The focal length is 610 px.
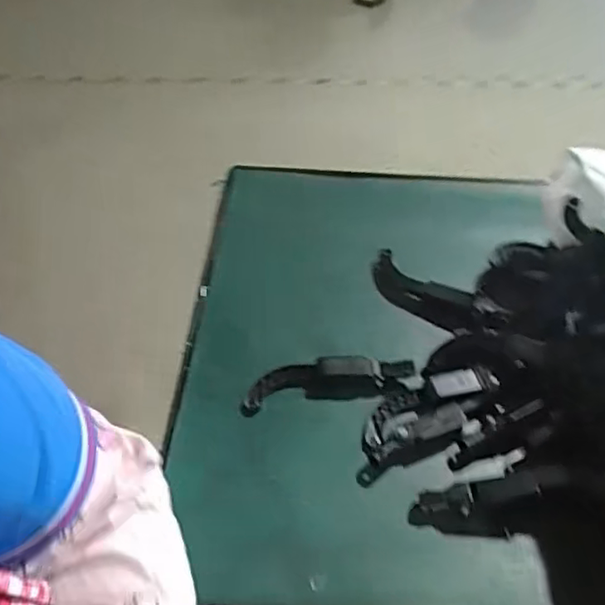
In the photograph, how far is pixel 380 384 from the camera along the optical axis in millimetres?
656

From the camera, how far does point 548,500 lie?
1.839ft

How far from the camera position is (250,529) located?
22.29 inches

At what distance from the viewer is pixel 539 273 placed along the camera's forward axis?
0.735 m

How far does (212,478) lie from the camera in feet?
1.970

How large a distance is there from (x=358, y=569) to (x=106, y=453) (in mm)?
305

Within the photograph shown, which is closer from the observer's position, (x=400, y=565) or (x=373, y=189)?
(x=400, y=565)

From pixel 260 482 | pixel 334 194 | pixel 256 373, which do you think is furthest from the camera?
pixel 334 194

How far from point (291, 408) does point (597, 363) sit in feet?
1.107

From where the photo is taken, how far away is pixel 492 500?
1.852 feet

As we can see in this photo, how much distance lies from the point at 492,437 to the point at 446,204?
371 millimetres

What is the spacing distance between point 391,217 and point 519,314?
24.1cm

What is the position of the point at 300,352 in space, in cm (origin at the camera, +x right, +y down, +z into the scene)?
(-0.3, 5.6, 69.1)

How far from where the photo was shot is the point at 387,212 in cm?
87.1

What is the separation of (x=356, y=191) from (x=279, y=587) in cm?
53.3

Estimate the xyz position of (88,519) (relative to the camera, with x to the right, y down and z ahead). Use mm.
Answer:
(-108, 109, 312)

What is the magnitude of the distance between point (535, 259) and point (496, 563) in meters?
0.368

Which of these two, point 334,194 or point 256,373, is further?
point 334,194

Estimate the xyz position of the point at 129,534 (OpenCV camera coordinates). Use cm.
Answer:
(-8.8, 11.8, 31.7)

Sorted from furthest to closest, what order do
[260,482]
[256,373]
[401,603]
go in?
[256,373]
[260,482]
[401,603]

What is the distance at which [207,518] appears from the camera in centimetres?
57.2

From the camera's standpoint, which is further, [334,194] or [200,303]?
[334,194]

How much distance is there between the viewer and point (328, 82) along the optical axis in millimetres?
2630
